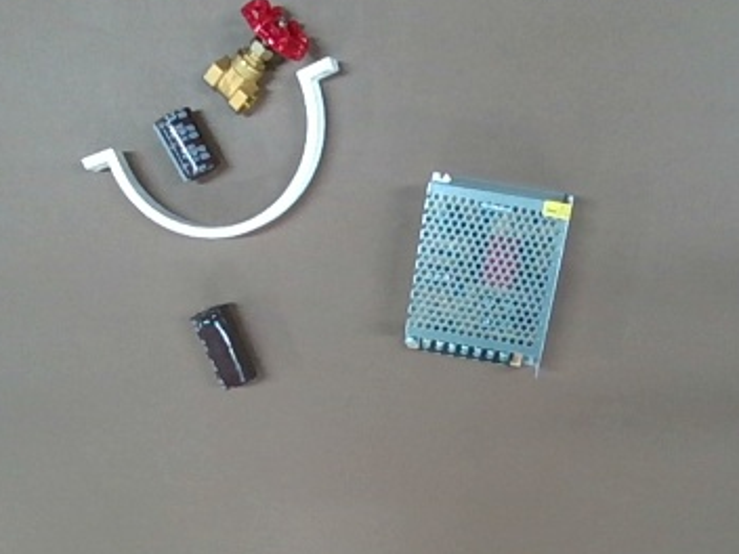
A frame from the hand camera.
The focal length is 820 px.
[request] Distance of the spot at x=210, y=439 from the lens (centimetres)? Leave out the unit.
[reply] 65.0
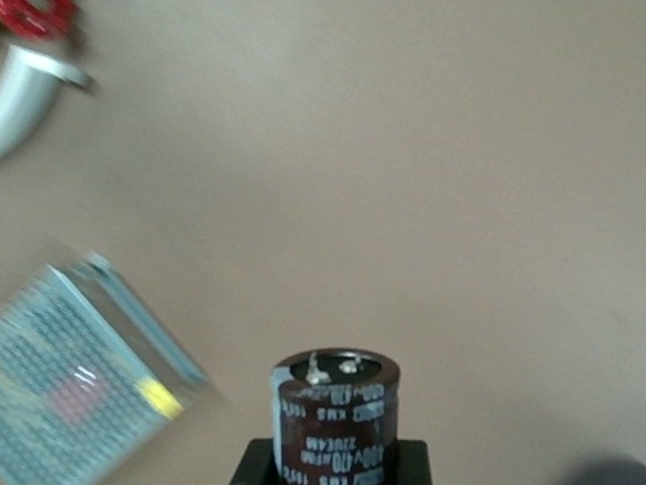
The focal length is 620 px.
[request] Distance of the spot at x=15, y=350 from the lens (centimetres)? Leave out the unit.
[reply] 35.7
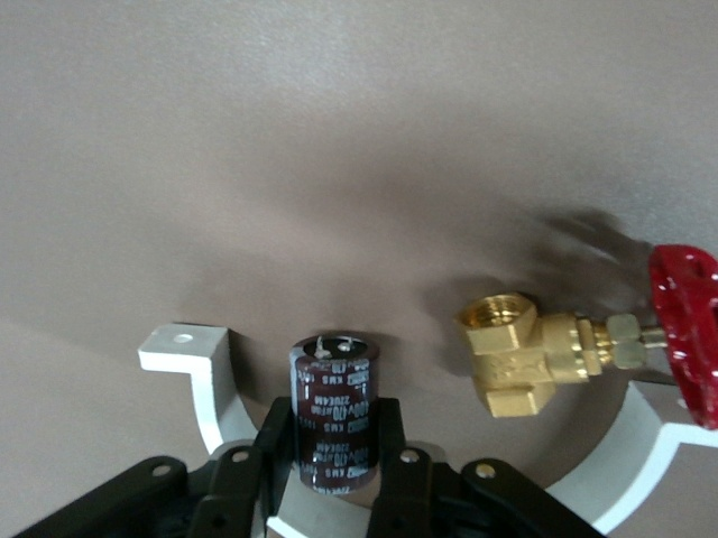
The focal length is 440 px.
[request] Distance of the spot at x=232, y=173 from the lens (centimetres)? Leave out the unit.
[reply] 15.0
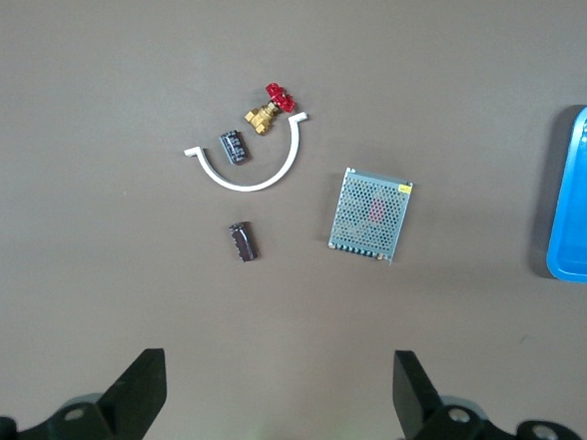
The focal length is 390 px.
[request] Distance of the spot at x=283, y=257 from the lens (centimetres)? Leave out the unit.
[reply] 64.4
